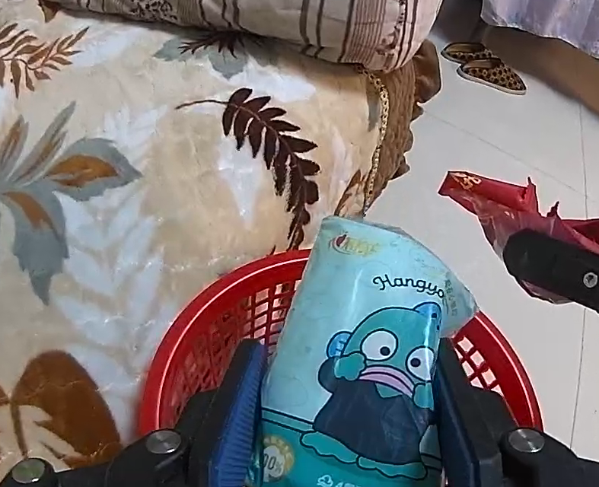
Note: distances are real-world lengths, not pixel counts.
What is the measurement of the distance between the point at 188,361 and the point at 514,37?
210.7 centimetres

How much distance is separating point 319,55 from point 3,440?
40.4 cm

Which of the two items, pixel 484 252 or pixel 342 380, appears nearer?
pixel 342 380

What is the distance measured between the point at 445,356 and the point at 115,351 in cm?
18.5

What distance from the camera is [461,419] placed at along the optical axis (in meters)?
0.08

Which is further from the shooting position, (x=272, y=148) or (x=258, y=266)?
(x=272, y=148)

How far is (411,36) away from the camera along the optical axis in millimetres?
403

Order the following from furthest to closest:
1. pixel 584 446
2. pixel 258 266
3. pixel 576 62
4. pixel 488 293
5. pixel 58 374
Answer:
pixel 576 62 → pixel 488 293 → pixel 584 446 → pixel 258 266 → pixel 58 374

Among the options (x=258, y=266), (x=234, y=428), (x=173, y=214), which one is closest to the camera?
(x=234, y=428)

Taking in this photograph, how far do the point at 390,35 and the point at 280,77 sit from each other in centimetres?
10.6

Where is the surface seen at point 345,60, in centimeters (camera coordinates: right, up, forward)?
(4.0, 17.0, 41.0)

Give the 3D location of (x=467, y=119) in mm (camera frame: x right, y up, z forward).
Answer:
(489, 366, 1277)

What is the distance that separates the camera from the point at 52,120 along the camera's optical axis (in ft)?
1.05

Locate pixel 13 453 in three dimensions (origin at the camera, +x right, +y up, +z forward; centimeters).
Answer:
(-14.1, -10.1, 17.9)

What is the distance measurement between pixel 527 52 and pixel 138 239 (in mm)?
1988

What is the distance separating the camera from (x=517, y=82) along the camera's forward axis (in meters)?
1.46

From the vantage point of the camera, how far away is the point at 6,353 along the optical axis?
0.672 ft

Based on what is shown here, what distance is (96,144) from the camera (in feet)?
1.01

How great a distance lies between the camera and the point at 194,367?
24.2 cm

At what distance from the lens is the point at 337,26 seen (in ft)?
1.24

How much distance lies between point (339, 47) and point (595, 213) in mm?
1083

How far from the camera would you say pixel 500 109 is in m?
1.36

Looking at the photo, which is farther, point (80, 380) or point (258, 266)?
point (258, 266)
